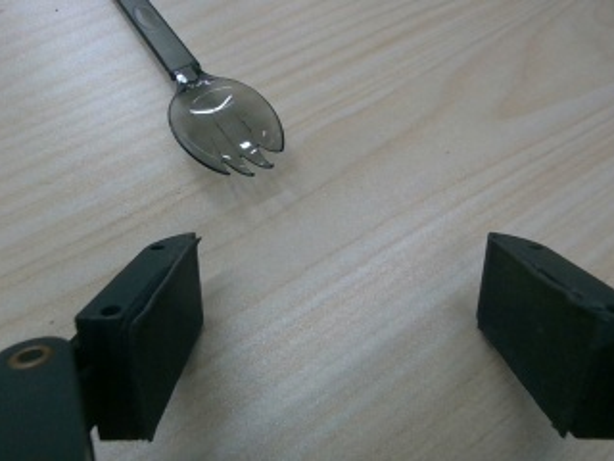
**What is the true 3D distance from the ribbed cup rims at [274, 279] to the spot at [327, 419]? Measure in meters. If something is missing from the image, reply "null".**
null

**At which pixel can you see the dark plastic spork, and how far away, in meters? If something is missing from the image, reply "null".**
[227, 121], 0.130 meters

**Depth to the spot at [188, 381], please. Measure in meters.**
0.100 meters

